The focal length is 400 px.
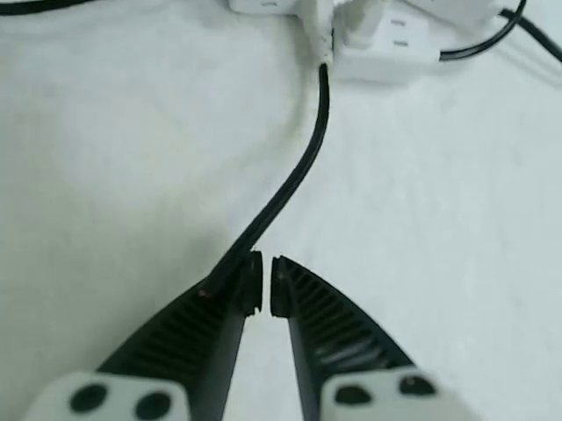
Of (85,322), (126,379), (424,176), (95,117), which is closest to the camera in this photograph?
(126,379)

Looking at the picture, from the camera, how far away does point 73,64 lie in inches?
6.68

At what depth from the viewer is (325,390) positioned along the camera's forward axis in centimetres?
7.6

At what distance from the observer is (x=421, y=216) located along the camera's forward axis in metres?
0.18

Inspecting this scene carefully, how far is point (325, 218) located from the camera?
0.570 feet

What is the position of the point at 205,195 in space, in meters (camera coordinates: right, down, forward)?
(-0.030, -0.004, 0.166)

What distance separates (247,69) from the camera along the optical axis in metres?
0.19

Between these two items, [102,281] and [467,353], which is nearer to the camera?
[102,281]

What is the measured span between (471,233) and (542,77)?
0.361ft

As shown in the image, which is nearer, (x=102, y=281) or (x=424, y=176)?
(x=102, y=281)

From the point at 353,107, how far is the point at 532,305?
12.2 centimetres

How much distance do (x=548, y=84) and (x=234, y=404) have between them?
23.2cm

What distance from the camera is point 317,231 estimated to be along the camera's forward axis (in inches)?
6.75

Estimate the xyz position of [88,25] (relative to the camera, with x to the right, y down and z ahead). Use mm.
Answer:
(-83, -79, 176)

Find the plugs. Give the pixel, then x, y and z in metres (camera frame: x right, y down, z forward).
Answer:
(386, 43), at (0.052, -0.075, 0.187)

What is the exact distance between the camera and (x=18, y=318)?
14.0 cm

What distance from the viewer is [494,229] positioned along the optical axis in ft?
0.62

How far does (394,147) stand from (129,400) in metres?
0.16
